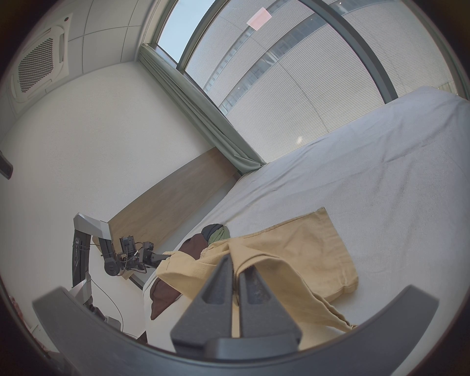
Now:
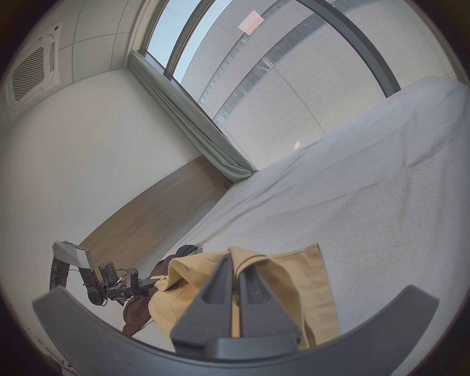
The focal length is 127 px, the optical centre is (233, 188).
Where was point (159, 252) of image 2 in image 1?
[179, 235]
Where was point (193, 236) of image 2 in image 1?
[215, 218]
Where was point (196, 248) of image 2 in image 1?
[221, 226]
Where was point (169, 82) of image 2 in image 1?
[182, 76]
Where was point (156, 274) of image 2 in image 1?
[186, 250]
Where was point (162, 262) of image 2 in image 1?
[189, 240]
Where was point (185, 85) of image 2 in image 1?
[198, 80]
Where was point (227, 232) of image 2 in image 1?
[249, 211]
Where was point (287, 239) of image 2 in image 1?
[303, 208]
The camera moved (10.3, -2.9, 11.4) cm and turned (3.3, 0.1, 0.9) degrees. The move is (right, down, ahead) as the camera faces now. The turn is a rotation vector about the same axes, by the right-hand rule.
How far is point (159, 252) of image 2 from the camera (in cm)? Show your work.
Match in image 1: (179, 235)
Lens distortion: too large to triangulate
Estimated depth ≈ 79.1 cm
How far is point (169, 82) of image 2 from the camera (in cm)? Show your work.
Match in image 1: (182, 76)
Lens distortion: too large to triangulate
Estimated depth ≈ 100.1 cm
